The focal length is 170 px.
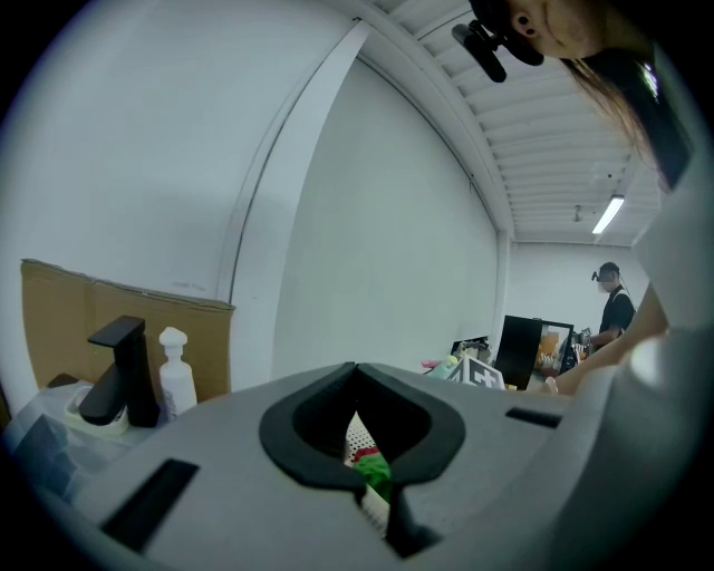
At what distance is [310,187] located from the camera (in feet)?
1.851

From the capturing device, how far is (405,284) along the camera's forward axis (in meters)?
0.939

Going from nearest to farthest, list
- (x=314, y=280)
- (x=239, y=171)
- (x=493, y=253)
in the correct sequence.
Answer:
(x=239, y=171), (x=314, y=280), (x=493, y=253)

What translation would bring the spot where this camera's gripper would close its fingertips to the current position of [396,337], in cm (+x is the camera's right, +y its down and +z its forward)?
(22.5, 26.2, 82.2)

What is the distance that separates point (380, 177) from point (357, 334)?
0.780 meters

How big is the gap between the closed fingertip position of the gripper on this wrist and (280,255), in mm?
302

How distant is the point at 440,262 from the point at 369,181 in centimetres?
80.7

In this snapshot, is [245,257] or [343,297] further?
[343,297]

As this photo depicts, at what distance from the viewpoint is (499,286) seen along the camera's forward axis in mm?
2713

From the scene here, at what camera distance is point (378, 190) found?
766 mm

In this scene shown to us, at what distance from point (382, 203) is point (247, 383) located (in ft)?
2.840

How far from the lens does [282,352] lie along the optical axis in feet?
1.793

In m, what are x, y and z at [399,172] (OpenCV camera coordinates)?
(0.253, -0.642, 0.855)

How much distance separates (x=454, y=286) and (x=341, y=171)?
4.339 feet

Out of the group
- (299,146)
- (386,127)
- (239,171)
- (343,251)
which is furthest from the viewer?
(386,127)

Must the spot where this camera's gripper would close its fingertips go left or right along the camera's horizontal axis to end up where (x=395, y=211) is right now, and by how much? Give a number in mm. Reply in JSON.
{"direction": "right", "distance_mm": 202}

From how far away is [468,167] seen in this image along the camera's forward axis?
1.546 meters

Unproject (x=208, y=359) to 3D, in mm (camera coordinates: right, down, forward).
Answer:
(-285, 148, 244)

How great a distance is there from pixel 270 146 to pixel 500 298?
152.41 inches

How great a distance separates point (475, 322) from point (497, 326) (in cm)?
128.5

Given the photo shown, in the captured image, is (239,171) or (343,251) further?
(343,251)

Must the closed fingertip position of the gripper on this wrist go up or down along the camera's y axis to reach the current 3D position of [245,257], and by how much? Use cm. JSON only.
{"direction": "up", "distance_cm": 10.4}

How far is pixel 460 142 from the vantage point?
1256mm

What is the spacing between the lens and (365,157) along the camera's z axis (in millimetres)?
701

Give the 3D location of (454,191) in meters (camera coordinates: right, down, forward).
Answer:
(0.929, -0.869, 1.343)

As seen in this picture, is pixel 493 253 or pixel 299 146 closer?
pixel 299 146

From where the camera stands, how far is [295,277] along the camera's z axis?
1.845 feet
